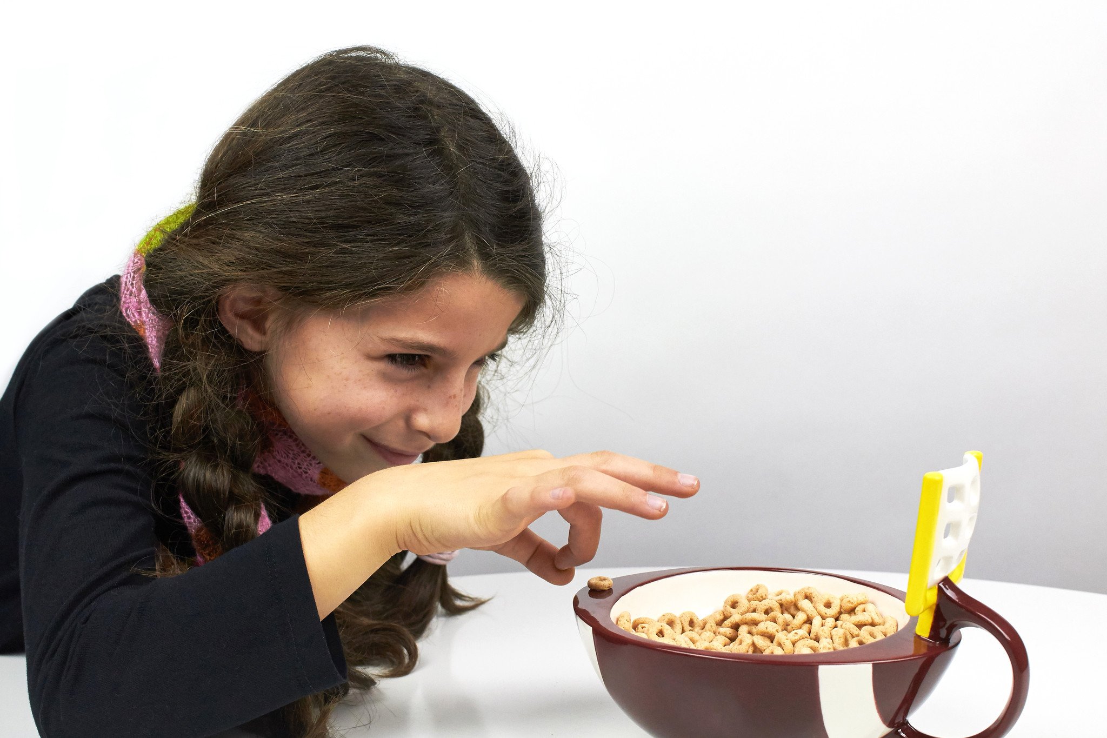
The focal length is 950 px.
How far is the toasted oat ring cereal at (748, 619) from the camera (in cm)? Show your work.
Endpoints: (725, 621), (766, 617)
Physical size ~ 2.9 cm
Size in the image = sqrt((766 - 725)**2 + (621 - 617)**2) = 41 px
Depth = focal length * physical size / size in the image = 950 * 2.9 / 41 = 67.2 cm
